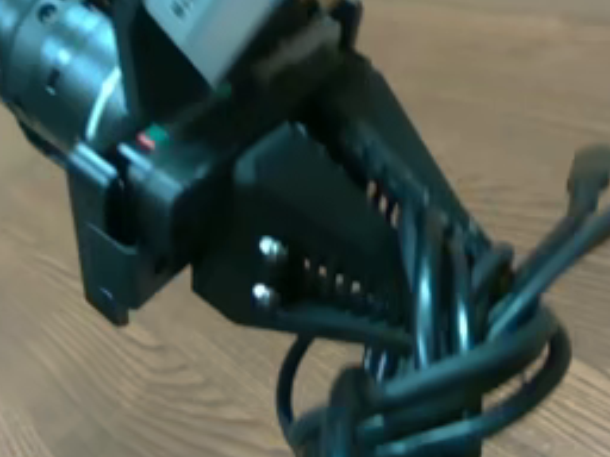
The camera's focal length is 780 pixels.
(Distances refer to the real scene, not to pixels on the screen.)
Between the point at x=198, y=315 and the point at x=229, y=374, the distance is 83 mm.
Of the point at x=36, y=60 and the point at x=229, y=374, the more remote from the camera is the point at x=229, y=374.
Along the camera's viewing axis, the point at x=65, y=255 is 804 mm out.
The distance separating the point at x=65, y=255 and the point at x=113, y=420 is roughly 258 mm.
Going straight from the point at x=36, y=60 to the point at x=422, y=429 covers 145 mm.
